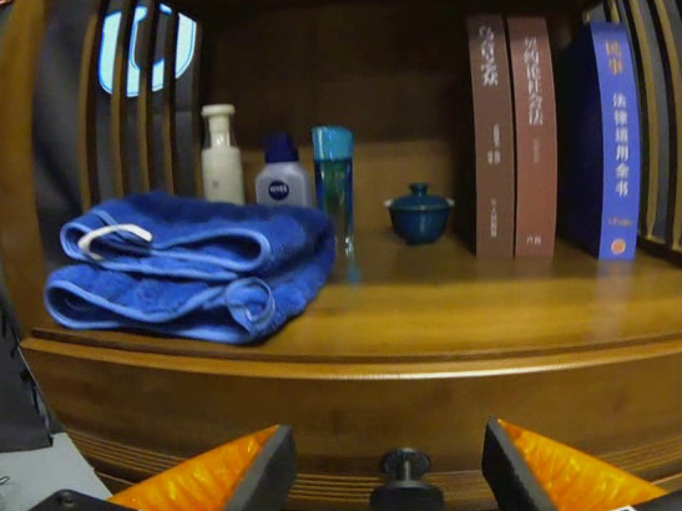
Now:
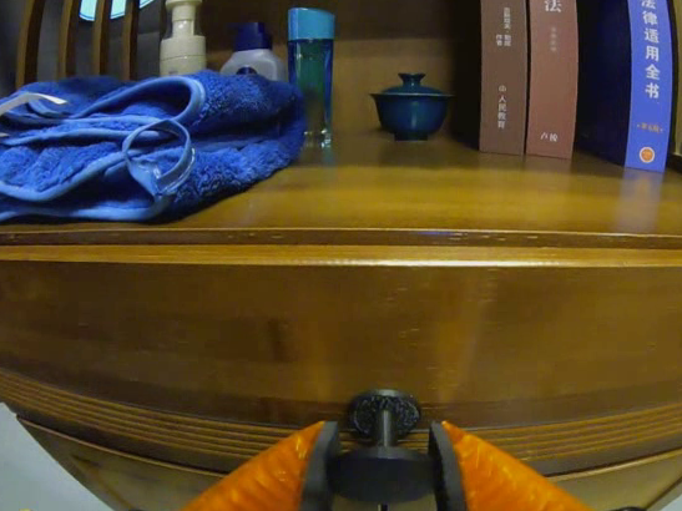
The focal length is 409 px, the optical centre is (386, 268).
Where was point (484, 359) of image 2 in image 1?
[469, 430]
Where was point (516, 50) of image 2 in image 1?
[505, 165]
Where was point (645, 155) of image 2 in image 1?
[616, 246]
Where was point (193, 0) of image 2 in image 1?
[227, 112]
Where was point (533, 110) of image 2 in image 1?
[519, 218]
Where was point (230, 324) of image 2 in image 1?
[308, 414]
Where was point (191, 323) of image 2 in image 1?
[281, 413]
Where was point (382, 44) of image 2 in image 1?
[391, 146]
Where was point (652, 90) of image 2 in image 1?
[622, 188]
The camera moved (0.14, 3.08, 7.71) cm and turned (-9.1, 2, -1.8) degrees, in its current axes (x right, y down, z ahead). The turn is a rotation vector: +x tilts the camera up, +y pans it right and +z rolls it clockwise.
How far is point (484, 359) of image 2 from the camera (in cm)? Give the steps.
Match in image 1: (469, 430)
Lens distortion: too large to triangulate
Depth ≈ 12.6 cm
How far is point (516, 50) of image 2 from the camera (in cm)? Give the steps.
Match in image 1: (505, 165)
Lens distortion: too large to triangulate
Depth ≈ 25.4 cm
